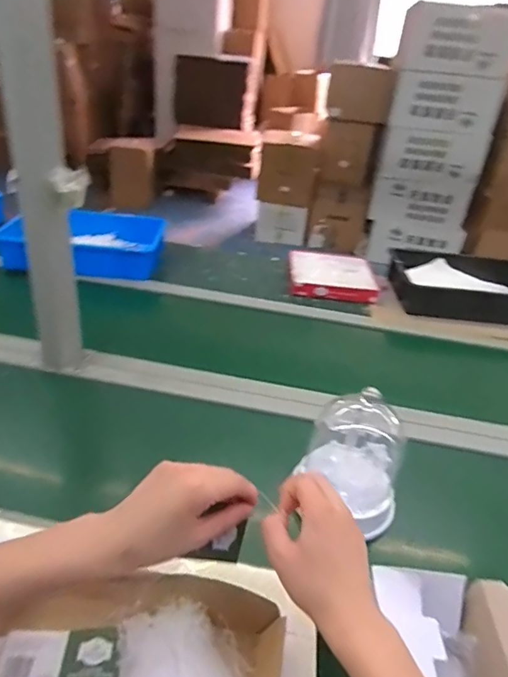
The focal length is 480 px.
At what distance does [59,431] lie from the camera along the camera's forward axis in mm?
1056

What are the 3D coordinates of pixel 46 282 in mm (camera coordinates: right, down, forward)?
(-385, -105, 875)

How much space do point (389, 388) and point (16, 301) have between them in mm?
1066

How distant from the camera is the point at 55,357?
952 mm

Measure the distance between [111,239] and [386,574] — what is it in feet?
4.021

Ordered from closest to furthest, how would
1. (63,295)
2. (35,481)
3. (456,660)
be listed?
(456,660)
(63,295)
(35,481)

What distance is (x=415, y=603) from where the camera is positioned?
1.679 feet

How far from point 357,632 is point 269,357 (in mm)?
932

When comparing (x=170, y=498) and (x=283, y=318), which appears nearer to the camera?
(x=170, y=498)

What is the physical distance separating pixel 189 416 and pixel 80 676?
20.85 inches

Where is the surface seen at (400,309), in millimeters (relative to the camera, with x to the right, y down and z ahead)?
(395, -79, 1292)

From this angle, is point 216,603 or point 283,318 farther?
point 283,318

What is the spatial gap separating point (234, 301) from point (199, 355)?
7.01 inches

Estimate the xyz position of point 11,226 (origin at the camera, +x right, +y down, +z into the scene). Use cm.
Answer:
(-65.3, -30.1, 126.3)

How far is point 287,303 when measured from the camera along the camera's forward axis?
4.157ft

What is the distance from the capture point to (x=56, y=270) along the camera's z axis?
86.6 cm

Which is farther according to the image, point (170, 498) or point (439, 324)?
point (439, 324)

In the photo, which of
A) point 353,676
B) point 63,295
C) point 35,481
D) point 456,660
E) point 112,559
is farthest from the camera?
point 35,481

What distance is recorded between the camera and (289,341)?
1.272 meters

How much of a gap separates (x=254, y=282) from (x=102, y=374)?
0.561 meters

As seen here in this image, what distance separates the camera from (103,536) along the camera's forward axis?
1.323 ft

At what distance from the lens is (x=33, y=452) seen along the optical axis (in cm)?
110.8

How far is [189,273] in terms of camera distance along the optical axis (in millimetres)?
1389
